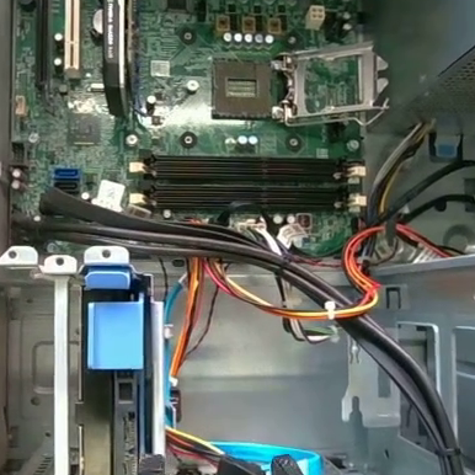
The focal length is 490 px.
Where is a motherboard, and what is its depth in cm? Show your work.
Position in the image: (203, 101)
Edges: (13, 107), (360, 119)
Size in pixels = sqrt((360 - 13)^2 + (119 - 107)^2) = 347 px
True size: about 23.5 cm
Depth = focal length * true size / size in pixels = 490 * 23.5 / 347 = 33.2 cm
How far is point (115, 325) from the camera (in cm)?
19.1
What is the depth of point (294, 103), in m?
0.339
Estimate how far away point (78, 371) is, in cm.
19.5
